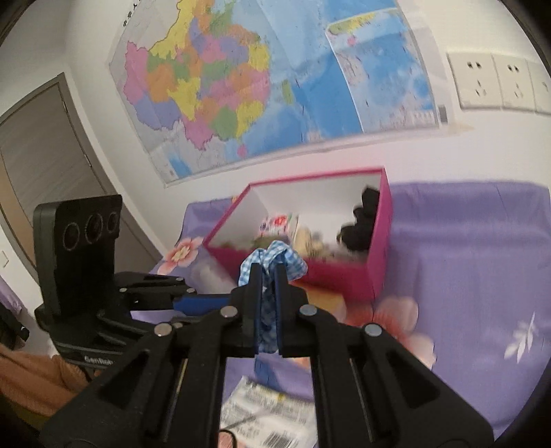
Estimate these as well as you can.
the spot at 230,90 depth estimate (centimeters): 38.0
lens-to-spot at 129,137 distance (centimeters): 75.8
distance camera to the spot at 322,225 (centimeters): 39.3
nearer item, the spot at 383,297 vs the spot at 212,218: spot at 383,297
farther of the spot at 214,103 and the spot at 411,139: spot at 214,103
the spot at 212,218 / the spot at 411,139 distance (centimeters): 56.4
